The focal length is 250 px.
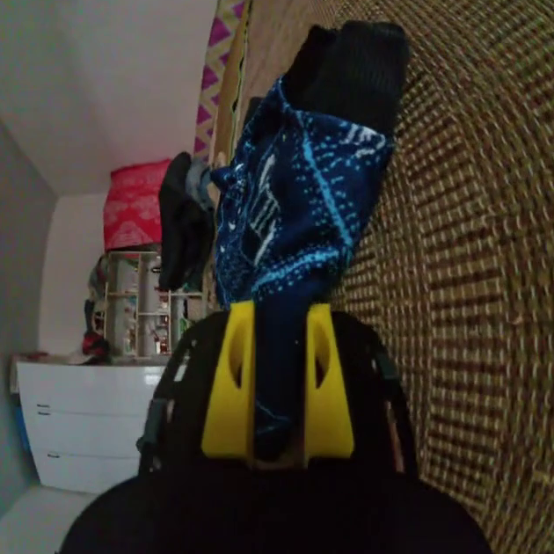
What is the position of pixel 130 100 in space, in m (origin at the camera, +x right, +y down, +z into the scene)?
(-1.446, -1.795, 1.899)

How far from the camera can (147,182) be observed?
2920 mm

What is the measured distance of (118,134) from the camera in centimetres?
232.4

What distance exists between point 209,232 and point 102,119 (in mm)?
2679

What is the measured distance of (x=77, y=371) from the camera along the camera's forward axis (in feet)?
7.089

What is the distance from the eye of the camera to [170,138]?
2556mm

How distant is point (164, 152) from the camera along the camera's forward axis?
2.795 metres

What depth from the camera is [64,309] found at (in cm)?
275.9

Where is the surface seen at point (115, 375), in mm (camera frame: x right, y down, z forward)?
(-1846, 1074, 2327)

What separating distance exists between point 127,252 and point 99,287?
0.605m

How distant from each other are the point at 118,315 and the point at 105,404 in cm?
124.6

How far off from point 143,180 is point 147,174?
9.6cm

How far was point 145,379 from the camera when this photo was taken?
244.7 centimetres

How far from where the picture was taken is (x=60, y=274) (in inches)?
111.51

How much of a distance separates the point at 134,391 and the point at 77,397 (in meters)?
0.729

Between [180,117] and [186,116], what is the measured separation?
2.63 inches

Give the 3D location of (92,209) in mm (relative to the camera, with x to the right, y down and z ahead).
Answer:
(-2824, -1101, 3174)

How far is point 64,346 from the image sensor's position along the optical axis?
264.7 centimetres

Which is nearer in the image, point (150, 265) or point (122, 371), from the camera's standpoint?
point (122, 371)

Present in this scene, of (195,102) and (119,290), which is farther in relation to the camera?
(119,290)
